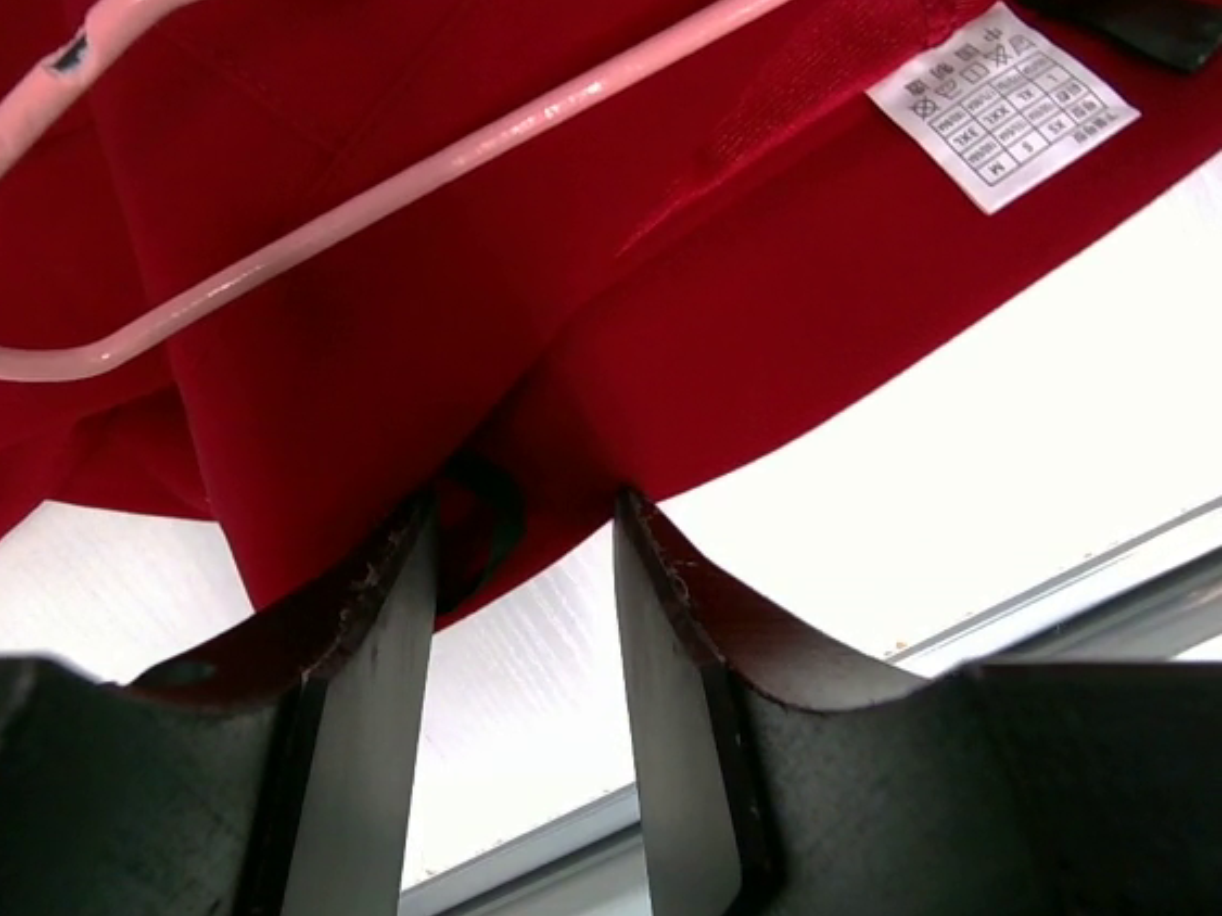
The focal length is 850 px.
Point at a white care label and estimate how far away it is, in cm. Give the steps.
Pixel: (1003, 107)
Endpoints: (930, 153), (1073, 58)
Size in the image = √((1073 - 930)² + (153 - 58)²) = 172 px
True size ≈ 2.9 cm
Distance from the camera = focal length · true size / size in the image = 850 · 2.9 / 172 = 14.3 cm
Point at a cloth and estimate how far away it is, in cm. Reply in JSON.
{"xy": [376, 315], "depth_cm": 13.9}
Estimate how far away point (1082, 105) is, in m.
0.139
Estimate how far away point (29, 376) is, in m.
0.117
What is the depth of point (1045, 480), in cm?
19.5
